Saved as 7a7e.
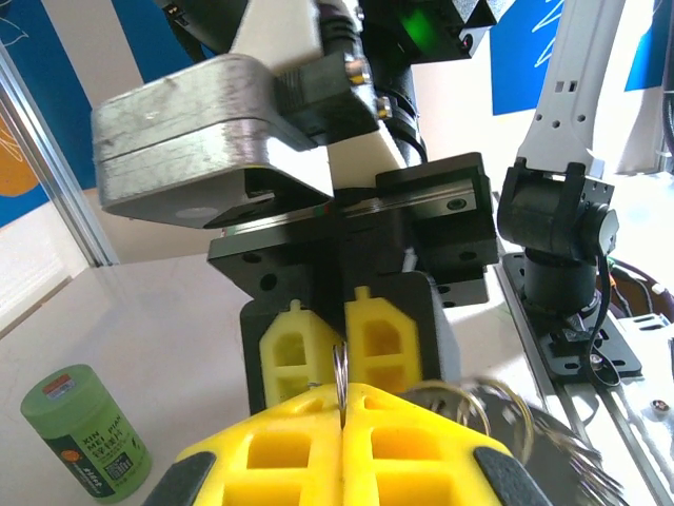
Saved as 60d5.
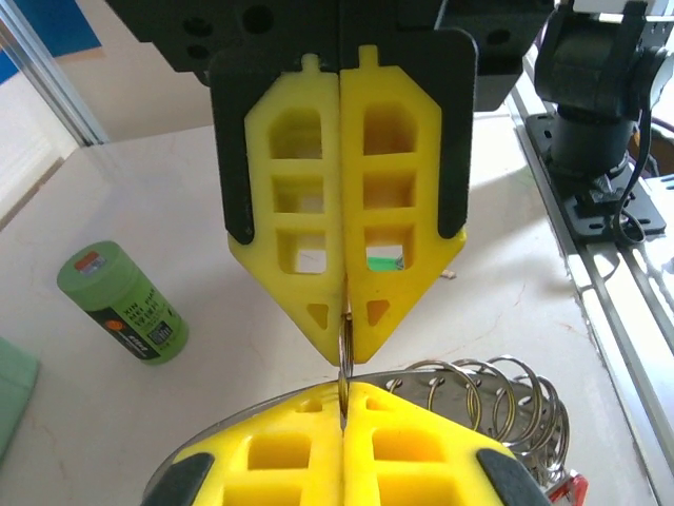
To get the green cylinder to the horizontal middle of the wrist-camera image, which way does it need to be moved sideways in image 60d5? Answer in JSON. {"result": "right"}
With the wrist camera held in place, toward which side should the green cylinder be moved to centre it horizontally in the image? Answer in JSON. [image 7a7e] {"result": "right"}
